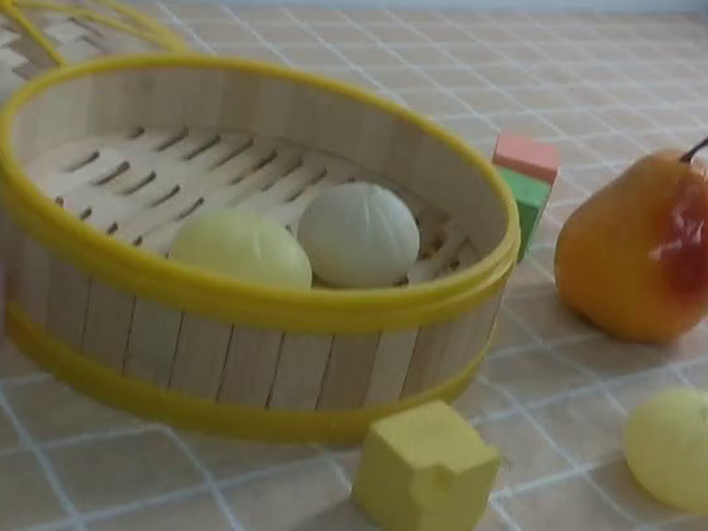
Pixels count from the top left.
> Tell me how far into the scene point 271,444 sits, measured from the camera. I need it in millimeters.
448 millimeters.
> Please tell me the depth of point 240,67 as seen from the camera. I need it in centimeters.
60 centimeters.
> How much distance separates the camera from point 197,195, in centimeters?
56 centimeters.
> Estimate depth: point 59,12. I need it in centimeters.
74 centimeters.
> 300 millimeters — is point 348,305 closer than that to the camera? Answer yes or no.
No.
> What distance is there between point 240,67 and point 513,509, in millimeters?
271 millimeters.
